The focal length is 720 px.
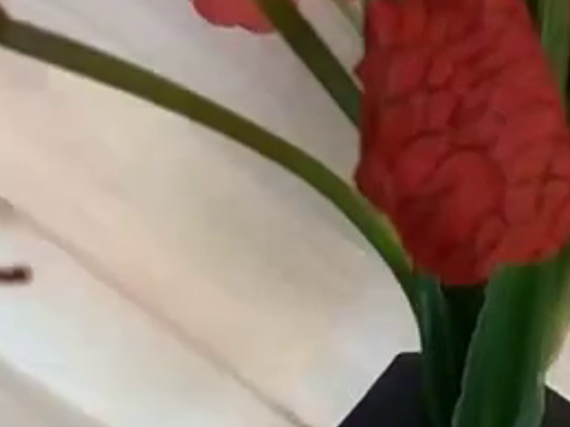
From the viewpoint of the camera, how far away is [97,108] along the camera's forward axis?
0.169m

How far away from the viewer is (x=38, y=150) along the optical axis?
0.587 ft

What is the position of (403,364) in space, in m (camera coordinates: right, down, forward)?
(0.017, 0.021, 0.097)

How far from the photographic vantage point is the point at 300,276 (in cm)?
16.6

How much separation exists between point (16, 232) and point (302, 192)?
0.256 feet

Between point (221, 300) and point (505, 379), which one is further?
point (221, 300)

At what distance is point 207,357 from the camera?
0.184 m

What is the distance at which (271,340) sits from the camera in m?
0.175

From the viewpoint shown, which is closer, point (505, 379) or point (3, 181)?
point (505, 379)

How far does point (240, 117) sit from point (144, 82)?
0.023 m

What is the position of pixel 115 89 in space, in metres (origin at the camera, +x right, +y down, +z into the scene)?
(-0.036, -0.027, 0.165)

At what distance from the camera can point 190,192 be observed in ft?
0.551

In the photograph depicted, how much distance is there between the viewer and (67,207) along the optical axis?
182mm

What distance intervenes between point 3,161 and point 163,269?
0.150ft

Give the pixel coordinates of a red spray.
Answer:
(454, 100)

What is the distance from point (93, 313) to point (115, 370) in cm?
1.7

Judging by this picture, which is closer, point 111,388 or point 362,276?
point 362,276

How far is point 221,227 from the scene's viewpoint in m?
0.169
